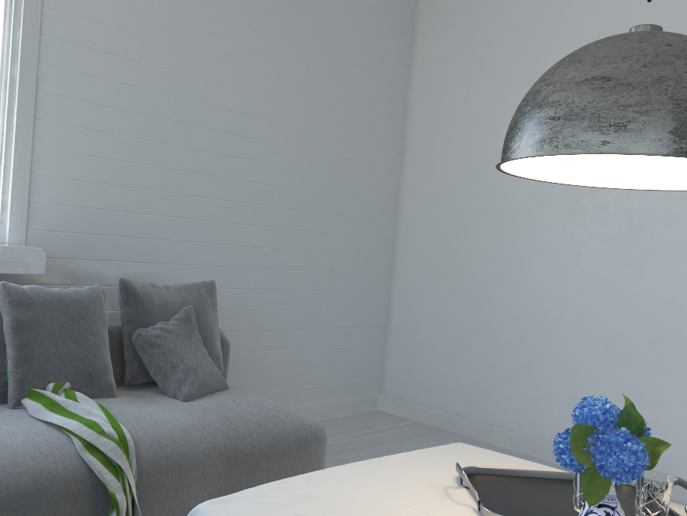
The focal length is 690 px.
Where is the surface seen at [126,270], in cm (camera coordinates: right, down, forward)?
(-130, 8, 413)

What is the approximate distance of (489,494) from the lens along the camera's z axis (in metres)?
1.89

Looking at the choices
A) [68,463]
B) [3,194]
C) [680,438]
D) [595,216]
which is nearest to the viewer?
[68,463]

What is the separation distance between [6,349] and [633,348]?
3.65 metres

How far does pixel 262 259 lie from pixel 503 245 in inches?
70.4

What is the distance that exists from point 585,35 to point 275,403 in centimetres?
328

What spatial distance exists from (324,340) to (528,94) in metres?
4.00

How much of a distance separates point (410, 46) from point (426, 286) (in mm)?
2028

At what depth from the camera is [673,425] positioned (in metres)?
4.23

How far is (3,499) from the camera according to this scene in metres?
2.36

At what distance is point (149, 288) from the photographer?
3795mm

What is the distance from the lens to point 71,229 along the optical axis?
12.7 feet

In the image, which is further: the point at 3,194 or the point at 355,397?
the point at 355,397

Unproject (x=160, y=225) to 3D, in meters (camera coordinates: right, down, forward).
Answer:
(-1.13, -0.20, 4.27)

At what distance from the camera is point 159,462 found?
2.82 m

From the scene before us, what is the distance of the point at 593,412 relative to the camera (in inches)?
62.6

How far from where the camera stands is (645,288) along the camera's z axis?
4.39m

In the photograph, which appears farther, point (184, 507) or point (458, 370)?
point (458, 370)

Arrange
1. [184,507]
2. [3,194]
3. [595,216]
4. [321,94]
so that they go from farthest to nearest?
1. [321,94]
2. [595,216]
3. [3,194]
4. [184,507]

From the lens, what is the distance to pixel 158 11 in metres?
4.16

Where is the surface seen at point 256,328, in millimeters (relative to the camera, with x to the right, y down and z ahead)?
(-617, 499, 4877)

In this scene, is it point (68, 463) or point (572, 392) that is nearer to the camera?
point (68, 463)

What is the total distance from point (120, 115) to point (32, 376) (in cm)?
167
